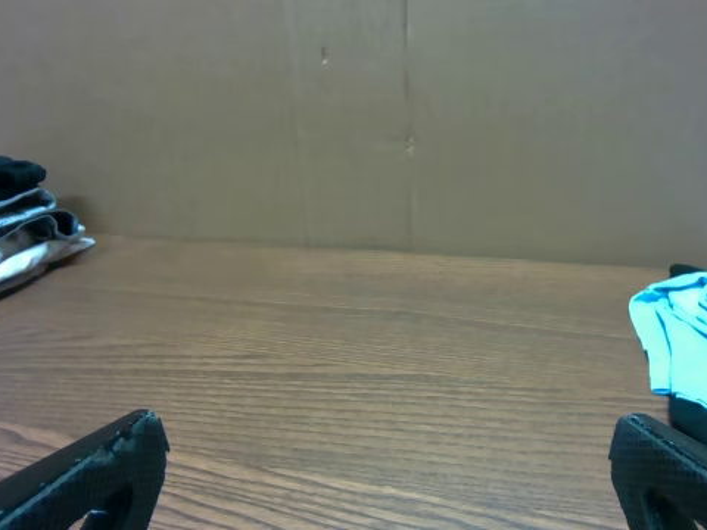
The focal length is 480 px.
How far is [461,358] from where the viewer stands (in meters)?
0.43

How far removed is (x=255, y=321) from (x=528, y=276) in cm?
32.2

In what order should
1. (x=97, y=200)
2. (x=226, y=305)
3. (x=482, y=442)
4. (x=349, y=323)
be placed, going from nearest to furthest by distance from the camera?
(x=482, y=442)
(x=349, y=323)
(x=226, y=305)
(x=97, y=200)

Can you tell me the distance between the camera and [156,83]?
2.118 feet

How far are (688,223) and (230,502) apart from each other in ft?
1.89

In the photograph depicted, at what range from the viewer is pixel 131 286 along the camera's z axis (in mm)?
603

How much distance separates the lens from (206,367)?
1.443 ft

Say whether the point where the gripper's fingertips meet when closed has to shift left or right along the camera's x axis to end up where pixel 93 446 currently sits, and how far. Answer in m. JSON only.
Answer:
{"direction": "left", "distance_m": 0.047}

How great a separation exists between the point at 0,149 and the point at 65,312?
1.242 feet

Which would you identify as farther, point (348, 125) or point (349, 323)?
point (348, 125)

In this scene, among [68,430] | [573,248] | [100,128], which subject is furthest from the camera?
[100,128]

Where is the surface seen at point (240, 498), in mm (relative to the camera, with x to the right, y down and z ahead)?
(-71, 149, 310)

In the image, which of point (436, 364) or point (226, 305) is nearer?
point (436, 364)

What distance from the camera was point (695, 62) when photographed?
1.573ft

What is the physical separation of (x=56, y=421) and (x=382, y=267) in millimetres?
370

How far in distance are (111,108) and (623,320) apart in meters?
0.70

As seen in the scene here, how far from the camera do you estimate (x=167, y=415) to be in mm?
385

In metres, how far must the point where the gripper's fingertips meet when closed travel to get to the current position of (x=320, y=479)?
0.25

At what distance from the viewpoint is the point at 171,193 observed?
2.348 ft

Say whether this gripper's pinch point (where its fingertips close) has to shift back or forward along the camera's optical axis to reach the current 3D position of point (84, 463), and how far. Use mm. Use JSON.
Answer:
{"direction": "back", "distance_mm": 20}

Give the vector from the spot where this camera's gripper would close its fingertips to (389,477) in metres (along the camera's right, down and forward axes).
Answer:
(0.018, 0.106, 0.220)

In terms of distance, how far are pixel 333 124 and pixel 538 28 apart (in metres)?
0.26

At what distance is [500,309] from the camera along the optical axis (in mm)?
499

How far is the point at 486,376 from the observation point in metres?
0.40

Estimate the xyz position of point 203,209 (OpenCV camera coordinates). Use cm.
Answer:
(-21.6, -8.1, 71.3)

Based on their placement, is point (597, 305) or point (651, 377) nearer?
point (651, 377)

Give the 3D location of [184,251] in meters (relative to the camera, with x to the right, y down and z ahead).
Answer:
(-0.239, -0.020, 0.701)
